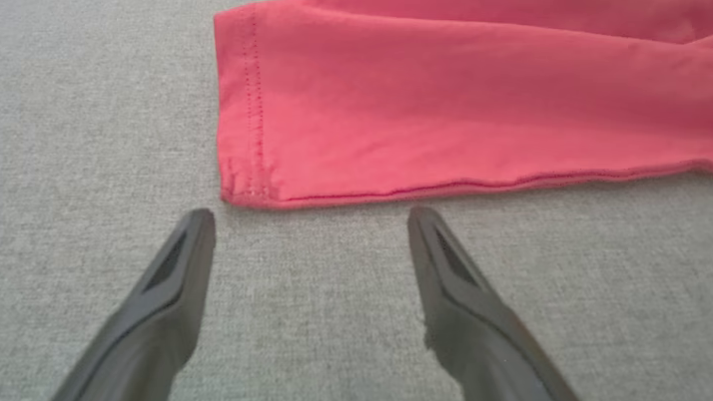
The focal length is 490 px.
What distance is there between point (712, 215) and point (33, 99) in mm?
273

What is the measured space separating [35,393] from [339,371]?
3.09 inches

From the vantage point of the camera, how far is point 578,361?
141 millimetres

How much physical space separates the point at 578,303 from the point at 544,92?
0.298ft

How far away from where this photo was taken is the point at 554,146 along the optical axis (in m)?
0.198

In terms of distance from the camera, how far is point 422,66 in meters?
0.200

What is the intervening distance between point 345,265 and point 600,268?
0.081 meters

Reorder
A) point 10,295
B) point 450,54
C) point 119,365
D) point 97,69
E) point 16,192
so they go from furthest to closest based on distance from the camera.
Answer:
point 97,69, point 450,54, point 16,192, point 10,295, point 119,365

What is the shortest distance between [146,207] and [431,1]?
0.154 meters

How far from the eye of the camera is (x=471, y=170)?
0.182m

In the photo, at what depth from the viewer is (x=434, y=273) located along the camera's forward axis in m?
0.089

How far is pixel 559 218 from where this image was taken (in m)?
0.175

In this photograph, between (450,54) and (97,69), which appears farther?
(97,69)

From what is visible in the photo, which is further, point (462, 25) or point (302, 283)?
point (462, 25)

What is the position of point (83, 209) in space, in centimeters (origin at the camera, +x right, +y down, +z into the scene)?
(-9.3, 0.3, 15.8)

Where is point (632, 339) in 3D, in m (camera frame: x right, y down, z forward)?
(0.079, 0.040, 0.147)

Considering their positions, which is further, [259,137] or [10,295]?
[259,137]

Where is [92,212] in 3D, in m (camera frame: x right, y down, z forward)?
(-0.089, 0.004, 0.157)

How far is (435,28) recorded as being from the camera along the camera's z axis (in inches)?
7.83

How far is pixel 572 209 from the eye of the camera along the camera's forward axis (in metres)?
0.179

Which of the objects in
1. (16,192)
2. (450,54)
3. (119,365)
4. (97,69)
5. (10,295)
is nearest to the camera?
(119,365)

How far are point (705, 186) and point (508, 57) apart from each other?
0.288 ft

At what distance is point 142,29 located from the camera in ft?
0.839
